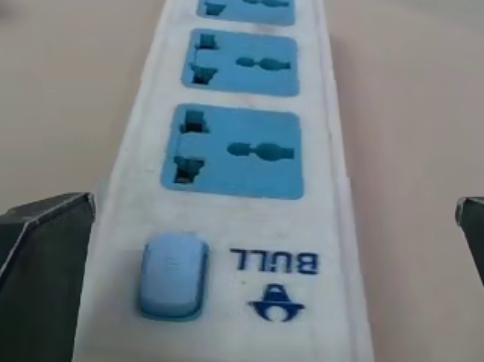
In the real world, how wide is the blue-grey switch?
12 millimeters.
